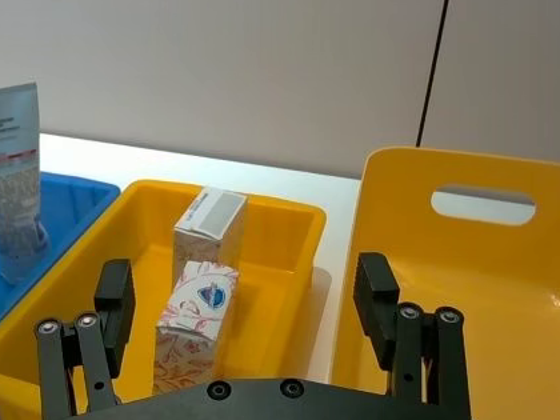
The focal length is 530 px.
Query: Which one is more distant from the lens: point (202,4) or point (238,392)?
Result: Point (202,4)
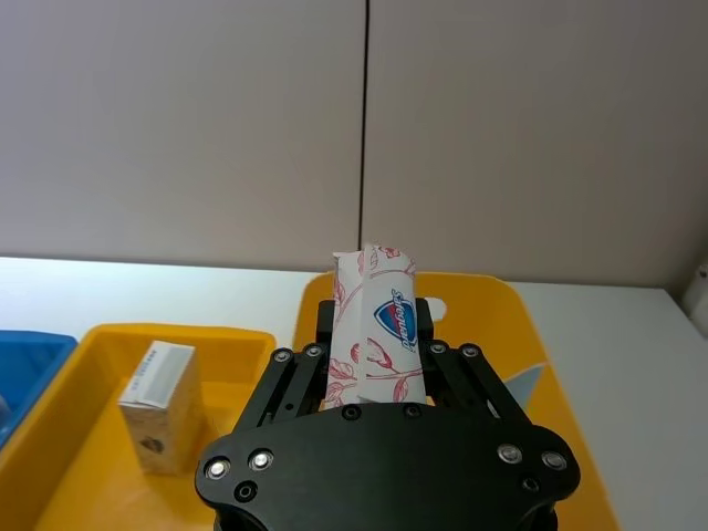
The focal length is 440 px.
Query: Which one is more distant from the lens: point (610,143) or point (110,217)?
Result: Point (110,217)
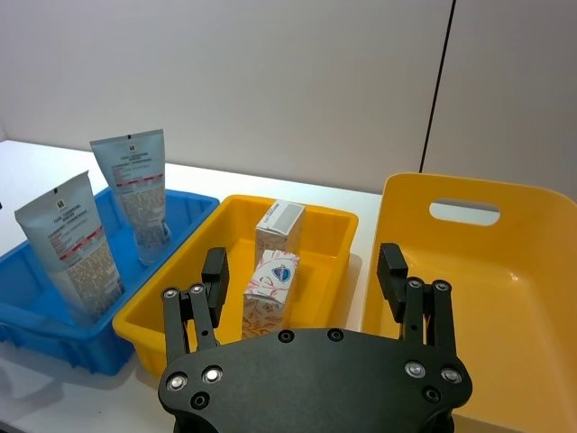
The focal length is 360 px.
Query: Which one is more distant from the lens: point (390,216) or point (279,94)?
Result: Point (279,94)
